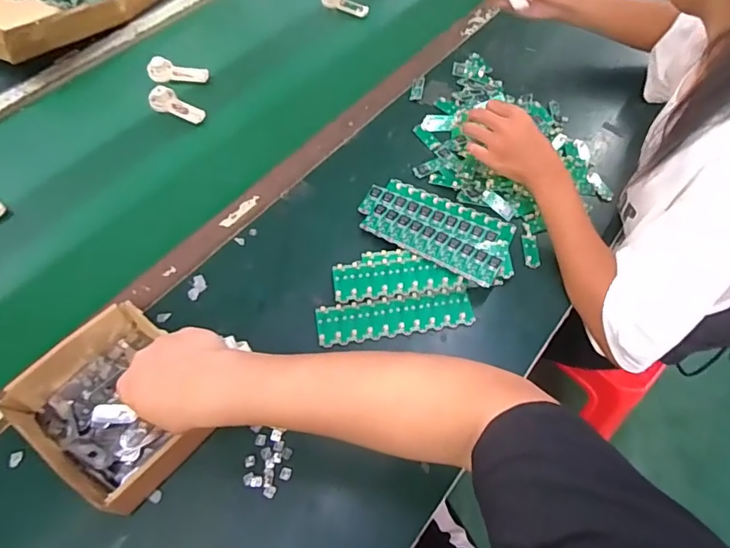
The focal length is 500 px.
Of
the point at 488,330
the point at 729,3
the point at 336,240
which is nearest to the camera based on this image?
the point at 729,3

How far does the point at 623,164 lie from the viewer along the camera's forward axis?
719 mm

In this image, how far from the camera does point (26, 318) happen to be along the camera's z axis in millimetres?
652

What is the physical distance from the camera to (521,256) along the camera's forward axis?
631mm

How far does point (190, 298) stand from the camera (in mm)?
615

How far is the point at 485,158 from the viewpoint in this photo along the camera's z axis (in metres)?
0.623

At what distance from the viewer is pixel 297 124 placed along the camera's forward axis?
78.2cm

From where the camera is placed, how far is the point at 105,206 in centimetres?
71.1

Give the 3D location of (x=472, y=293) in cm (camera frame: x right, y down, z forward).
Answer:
(13.4, 2.3, 61.1)

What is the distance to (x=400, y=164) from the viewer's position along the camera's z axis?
0.716 metres

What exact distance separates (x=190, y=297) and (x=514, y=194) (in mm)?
438

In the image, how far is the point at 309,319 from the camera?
1.967ft

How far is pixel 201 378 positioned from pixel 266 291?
0.215 m

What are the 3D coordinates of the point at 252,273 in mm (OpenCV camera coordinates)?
(-138, -1, 634)

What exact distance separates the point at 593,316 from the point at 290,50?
636 mm

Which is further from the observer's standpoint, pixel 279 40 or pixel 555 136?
pixel 279 40

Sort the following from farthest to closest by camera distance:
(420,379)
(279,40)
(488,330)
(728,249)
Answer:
(279,40) > (488,330) > (728,249) > (420,379)

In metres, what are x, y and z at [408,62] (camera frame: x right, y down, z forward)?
(0.073, -0.348, 0.822)

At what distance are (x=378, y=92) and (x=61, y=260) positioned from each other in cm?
50.4

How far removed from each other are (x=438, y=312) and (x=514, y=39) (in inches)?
21.44

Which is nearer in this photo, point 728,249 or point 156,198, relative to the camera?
point 728,249

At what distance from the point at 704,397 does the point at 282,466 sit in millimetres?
1052

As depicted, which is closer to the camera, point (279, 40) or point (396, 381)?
point (396, 381)
